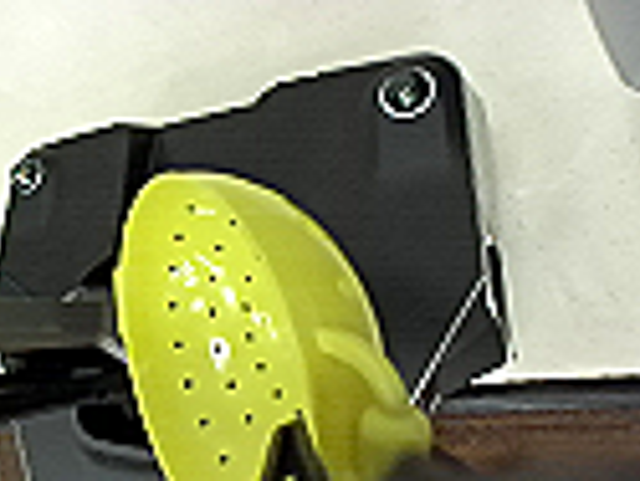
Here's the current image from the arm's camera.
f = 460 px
Find the real distance, not the image one, between the spot at (192, 452) and the spot at (186, 150). I need it in inches. Answer: 19.4
Find the real distance, not the image one, between the spot at (586, 278) and the spot at (243, 69). I need it in inches. Answer: 25.8
Find the real distance, not the image one, between the spot at (207, 330) and the spot at (202, 217). I need it in inches. Answer: 2.1
